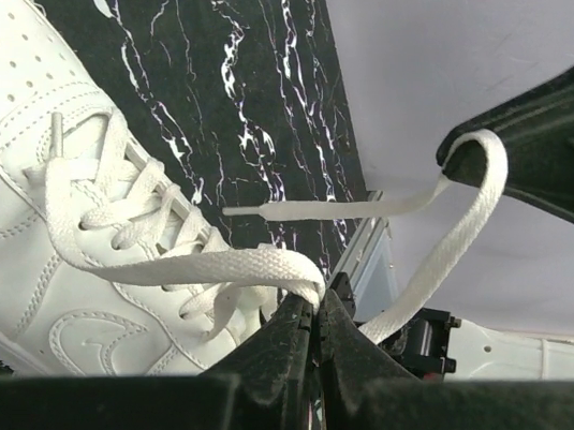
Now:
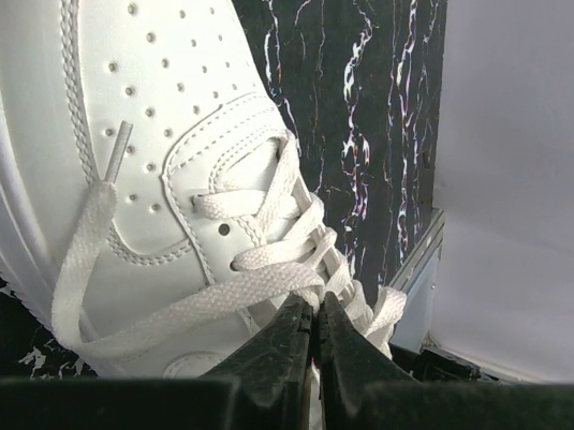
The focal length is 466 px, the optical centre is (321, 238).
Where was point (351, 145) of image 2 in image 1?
[249, 138]
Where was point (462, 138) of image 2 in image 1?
[376, 118]
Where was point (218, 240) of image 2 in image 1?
[59, 204]
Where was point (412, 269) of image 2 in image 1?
[361, 251]
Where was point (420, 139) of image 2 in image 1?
[331, 126]
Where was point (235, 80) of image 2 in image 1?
[49, 71]
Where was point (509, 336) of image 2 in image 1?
[473, 295]
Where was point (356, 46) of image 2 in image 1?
[228, 47]
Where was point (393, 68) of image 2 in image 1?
[277, 62]
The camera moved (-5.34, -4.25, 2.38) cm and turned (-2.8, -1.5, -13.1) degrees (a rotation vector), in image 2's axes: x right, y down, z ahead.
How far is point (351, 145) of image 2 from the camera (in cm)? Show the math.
In image 1: (249, 138)
Lens distortion: small
Without the rotation = (249, 138) rotated by (2.8, 1.5, 13.1) degrees = (288, 102)
Disparity in x = 288 - 351 = -63 px
Pixels from centre = 288 - 321 = -33 px
Depth = (focal length · move right - pixels from centre · move ahead) / disparity = (466 · (-5.34) - (-33) · 2.38) / (-63) = (-2488.44 - (-78.54)) / (-63) = -2409.9 / (-63) = 38.3 cm
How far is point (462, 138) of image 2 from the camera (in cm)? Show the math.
In image 1: (376, 118)
Lens distortion: small
Without the rotation = (376, 118) rotated by (2.8, 1.5, 13.1) degrees = (418, 110)
Disparity in x = 418 - 462 = -44 px
Pixels from centre = 418 - 321 = 97 px
Depth = (focal length · move right - pixels from centre · move ahead) / disparity = (466 · (-5.34) - 97 · 2.38) / (-44) = (-2488.44 - 230.86) / (-44) = -2719.3 / (-44) = 61.8 cm
